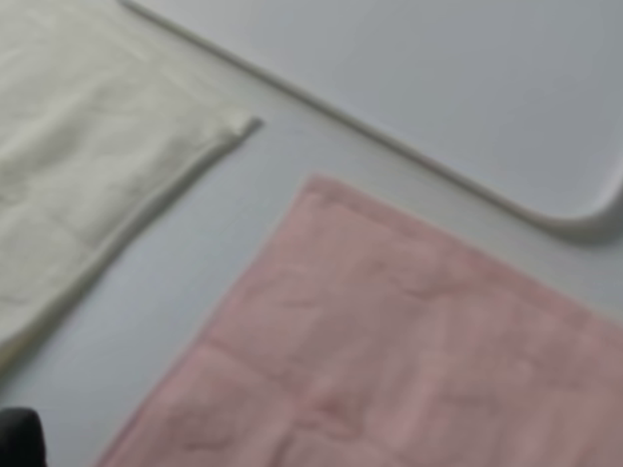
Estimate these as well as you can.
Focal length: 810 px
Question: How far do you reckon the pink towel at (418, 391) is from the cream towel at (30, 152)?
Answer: Around 25.4 cm.

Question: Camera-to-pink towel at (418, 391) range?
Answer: 38.7 cm from the camera.

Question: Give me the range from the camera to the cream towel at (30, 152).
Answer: Roughly 46.6 cm.

